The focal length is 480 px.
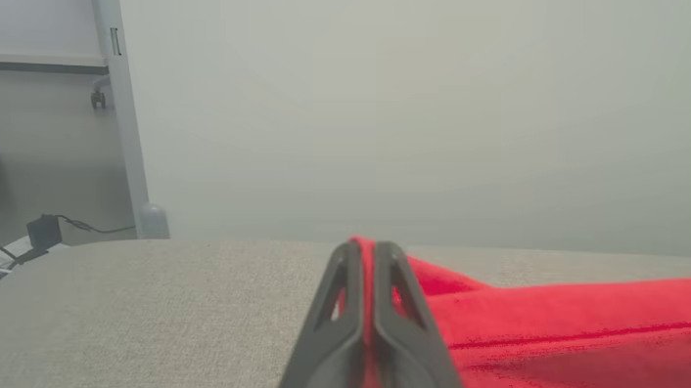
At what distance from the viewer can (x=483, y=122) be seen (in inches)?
26.73

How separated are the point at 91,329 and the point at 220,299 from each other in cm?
8.8

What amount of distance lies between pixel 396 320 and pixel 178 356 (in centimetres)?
27.3

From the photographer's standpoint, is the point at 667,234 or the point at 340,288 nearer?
the point at 340,288

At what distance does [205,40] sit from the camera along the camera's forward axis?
651 millimetres

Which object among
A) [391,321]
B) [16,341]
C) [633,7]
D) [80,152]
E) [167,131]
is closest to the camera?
[391,321]

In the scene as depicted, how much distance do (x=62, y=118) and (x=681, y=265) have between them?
1942 mm

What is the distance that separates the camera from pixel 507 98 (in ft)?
2.169

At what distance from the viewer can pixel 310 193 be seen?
74.4cm

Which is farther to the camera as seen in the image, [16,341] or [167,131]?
[167,131]

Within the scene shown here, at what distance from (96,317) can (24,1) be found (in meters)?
2.415

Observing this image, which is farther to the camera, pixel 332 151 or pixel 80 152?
pixel 80 152

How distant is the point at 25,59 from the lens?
2.302m

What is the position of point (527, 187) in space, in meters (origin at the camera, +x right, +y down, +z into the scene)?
(0.275, -0.009, 0.720)

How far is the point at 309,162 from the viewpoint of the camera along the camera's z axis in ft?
2.373

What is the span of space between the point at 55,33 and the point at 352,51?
84.76 inches

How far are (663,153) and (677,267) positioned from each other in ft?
1.035

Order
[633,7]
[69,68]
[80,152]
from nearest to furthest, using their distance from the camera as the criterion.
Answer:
[633,7] < [80,152] < [69,68]

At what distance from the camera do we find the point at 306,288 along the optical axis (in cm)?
38.5

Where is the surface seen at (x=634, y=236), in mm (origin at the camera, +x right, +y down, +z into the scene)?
(461, 69, 744)

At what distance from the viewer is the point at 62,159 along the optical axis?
1.500 meters

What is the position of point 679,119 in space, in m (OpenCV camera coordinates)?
(0.478, -0.106, 0.659)

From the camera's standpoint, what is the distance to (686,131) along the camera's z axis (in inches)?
26.22
